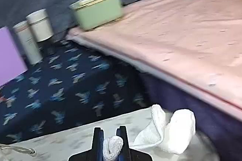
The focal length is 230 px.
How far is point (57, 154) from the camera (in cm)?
44.3
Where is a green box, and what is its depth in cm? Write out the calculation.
Location: (98, 11)
Edge pixels: (75, 19), (121, 1)
Size in the image = √((121 - 75)² + (19 - 1)²) = 49 px
Actual size ≈ 19.8 cm
Depth = focal length × actual size / size in the image = 230 × 19.8 / 49 = 92.9 cm
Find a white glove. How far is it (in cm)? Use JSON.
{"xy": [168, 130], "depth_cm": 15.3}
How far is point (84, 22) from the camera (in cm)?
88.8
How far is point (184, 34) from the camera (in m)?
0.679
